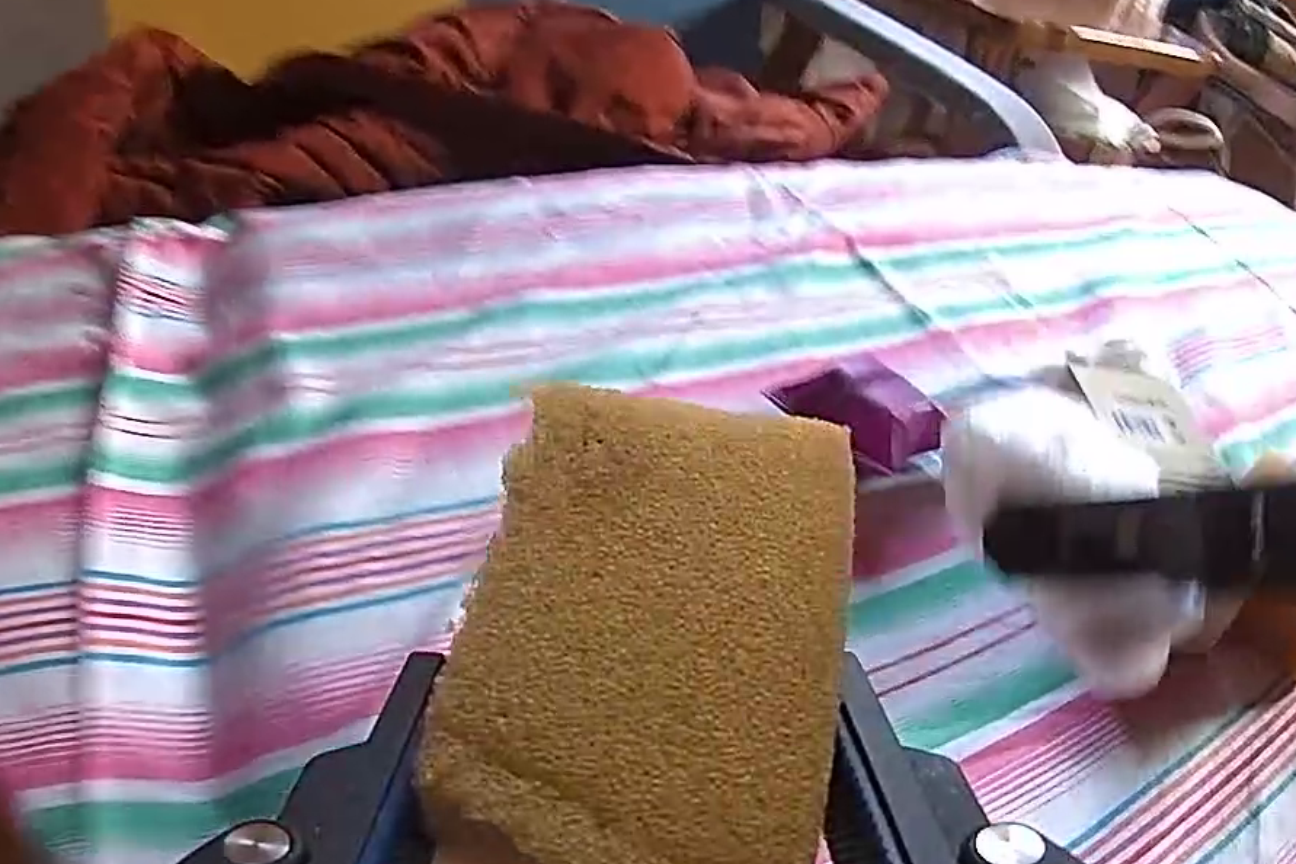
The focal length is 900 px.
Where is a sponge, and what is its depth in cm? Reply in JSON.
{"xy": [629, 736], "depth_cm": 9.1}
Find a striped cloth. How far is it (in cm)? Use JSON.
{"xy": [168, 486], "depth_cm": 28.4}
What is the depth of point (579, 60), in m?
0.568
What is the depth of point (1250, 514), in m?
0.110
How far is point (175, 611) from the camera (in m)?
0.248
